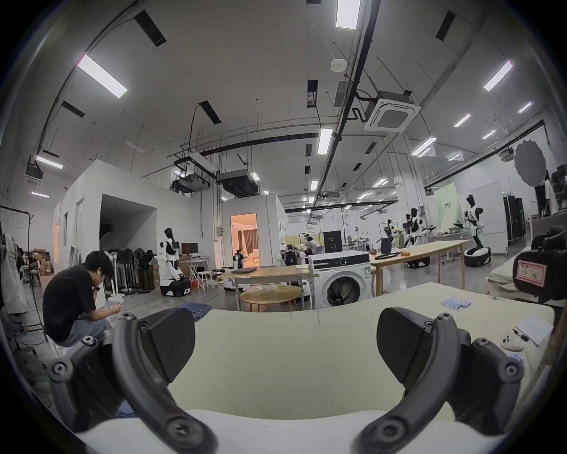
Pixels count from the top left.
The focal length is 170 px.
The surface at (202, 232) and the surface at (154, 265) differ in depth, and the closer of them is the surface at (154, 265).
In this image, the depth of the surface at (160, 153) is roughly 18.5ft.
The surface at (400, 176) is at a depth of 18.7ft.
From the look of it, the surface at (144, 246) is 13.1ft from the camera.
The camera sees the surface at (394, 153) at a depth of 19.0ft.
Measured from the camera, the surface at (167, 129) is 14.7ft away.
